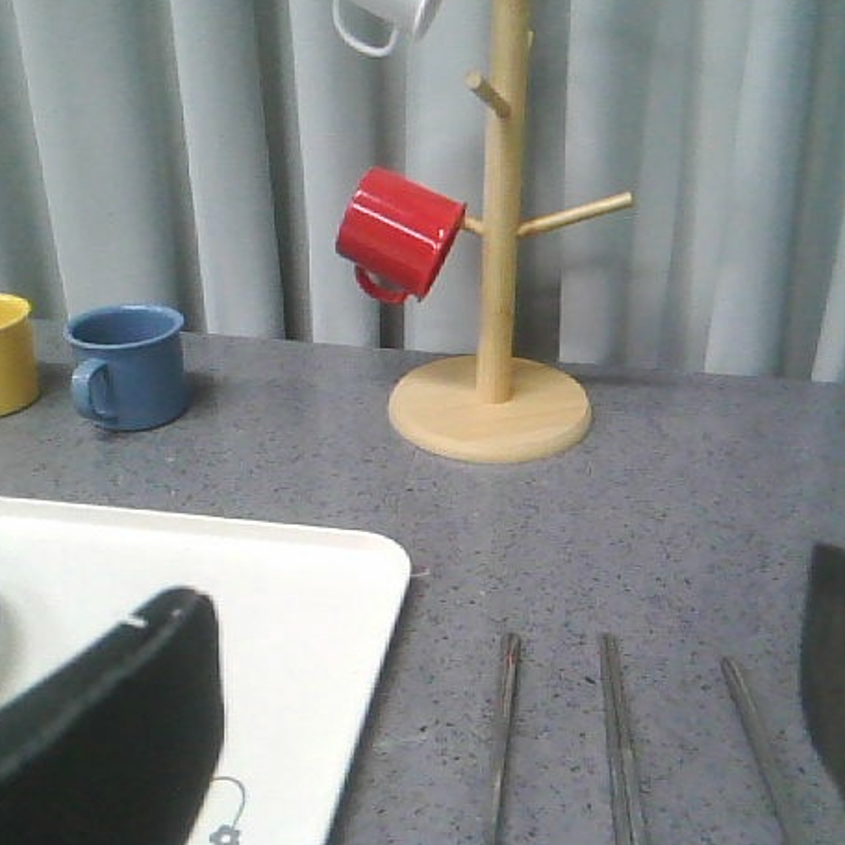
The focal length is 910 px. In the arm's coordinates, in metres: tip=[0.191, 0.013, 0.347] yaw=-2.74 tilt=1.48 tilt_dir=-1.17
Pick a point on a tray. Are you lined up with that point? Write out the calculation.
Tray: pixel (312, 586)
Spot straight below the gripper: below the image
Error right in the image ≈ -0.110 m
Error up in the image ≈ 0.302 m
Image right, in the arm's axes = (cos(yaw), sin(yaw)) = (cos(-2.74), sin(-2.74)) = (-0.920, -0.391)
Image up, in the arm's axes = (-sin(yaw), cos(yaw)) = (0.391, -0.920)
Move = error right * image right + error up * image up = -0.110 * (-0.920, -0.391) + 0.302 * (0.391, -0.920) = (0.219, -0.235) m
Target = tip + move = (0.191, 0.013) + (0.219, -0.235) = (0.410, -0.222) m
Distance to move = sqrt(0.219^2 + (-0.235)^2) = 0.321 m
Lined up (within 0.02 m)? 0.321 >= 0.02, so no
